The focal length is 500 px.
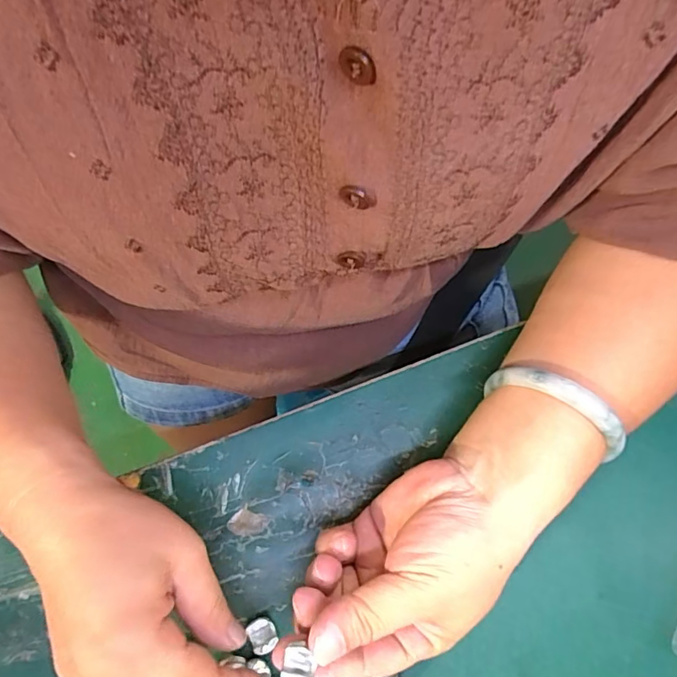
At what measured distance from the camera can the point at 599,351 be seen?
237mm

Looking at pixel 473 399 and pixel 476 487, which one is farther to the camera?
pixel 473 399

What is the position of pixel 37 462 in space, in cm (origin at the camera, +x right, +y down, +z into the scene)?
(-12.7, 5.2, 20.3)

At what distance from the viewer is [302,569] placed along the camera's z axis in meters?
0.27

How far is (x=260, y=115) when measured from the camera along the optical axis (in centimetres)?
18.2

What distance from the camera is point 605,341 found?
23.8 cm

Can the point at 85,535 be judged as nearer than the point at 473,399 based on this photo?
Yes

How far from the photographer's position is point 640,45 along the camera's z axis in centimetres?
17.5

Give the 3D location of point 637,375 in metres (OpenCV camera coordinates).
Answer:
(0.135, 0.018, 0.232)

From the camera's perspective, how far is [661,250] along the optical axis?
0.24 meters

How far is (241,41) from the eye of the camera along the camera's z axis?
0.17 metres

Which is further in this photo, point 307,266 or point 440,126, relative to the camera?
point 307,266

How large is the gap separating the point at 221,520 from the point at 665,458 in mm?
264

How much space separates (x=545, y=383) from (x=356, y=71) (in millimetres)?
151

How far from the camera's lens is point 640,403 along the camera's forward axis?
234mm

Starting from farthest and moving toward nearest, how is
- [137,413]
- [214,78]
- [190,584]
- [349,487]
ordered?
[137,413] → [349,487] → [190,584] → [214,78]

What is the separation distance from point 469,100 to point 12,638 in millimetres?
326

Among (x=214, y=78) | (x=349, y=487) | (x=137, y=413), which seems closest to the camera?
(x=214, y=78)

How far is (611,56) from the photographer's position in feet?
0.58

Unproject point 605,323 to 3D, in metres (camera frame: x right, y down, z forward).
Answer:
(0.125, -0.006, 0.241)

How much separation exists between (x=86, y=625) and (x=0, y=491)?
0.07 metres

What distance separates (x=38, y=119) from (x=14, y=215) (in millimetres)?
51

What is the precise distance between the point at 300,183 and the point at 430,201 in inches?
2.02
